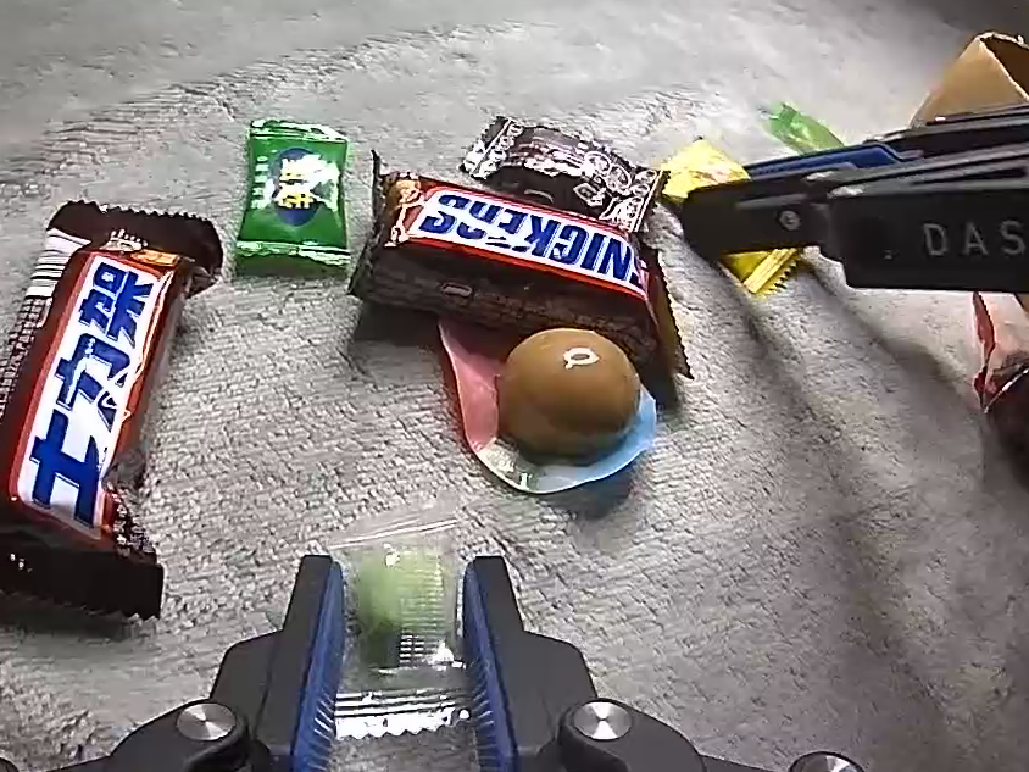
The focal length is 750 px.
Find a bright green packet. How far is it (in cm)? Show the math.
Pixel: (291, 221)
Opposite edges: (246, 193), (342, 194)
Apparent size = sqrt((342 - 246)^2 + (194 - 193)^2) = 96 px
Actual size ≈ 2.3 cm
Distance = focal length * actual size / apparent size = 750 * 2.3 / 96 = 18.0 cm
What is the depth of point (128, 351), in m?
0.12
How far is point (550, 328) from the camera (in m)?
0.15
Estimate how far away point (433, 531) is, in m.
0.14
